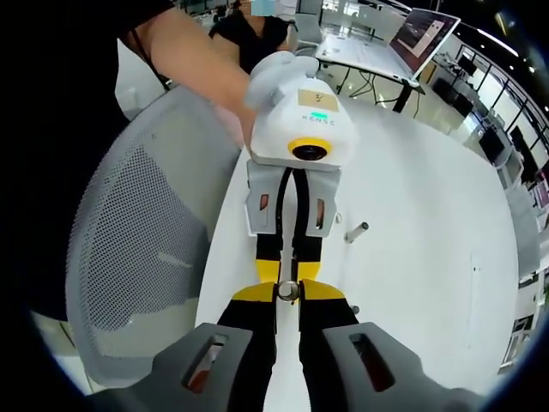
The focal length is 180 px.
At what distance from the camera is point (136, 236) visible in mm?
167

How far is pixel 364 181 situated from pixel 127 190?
375 mm

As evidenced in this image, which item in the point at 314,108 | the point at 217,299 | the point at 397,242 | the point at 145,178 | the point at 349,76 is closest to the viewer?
the point at 314,108

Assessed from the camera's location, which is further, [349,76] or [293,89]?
[349,76]

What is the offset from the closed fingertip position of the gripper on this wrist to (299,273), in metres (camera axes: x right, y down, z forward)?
(0.011, -0.001, 0.025)

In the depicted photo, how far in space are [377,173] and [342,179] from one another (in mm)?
86

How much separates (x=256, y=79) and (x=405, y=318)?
14.12 inches

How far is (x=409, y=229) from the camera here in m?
0.275

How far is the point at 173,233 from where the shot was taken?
0.217m

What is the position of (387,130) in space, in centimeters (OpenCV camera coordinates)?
(28.0, -19.7, 40.1)

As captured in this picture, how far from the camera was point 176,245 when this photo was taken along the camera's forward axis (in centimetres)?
22.0

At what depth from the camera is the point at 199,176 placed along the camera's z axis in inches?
10.10

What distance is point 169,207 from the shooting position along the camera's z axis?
211 millimetres

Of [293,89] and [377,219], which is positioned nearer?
[293,89]

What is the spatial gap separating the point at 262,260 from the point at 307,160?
0.089 meters

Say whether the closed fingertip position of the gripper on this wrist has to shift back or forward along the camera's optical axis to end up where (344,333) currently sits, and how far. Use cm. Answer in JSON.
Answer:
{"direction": "back", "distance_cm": 7.5}

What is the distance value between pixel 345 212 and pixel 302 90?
0.229 metres

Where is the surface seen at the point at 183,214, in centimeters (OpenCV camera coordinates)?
(-14.2, 1.5, 23.2)

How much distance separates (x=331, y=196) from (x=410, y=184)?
0.288 meters

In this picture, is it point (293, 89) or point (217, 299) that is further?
point (217, 299)

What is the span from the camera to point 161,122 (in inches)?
7.19

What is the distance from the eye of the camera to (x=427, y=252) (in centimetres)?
25.4

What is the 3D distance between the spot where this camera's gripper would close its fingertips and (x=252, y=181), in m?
0.088

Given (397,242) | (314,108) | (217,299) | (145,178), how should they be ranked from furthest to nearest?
1. (397,242)
2. (217,299)
3. (145,178)
4. (314,108)

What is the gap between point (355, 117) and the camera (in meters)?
0.411

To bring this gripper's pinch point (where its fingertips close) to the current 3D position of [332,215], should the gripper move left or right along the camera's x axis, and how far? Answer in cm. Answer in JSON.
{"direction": "right", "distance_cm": 4.0}

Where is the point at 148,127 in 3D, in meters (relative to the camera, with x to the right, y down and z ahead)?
(-0.169, -0.096, 0.168)
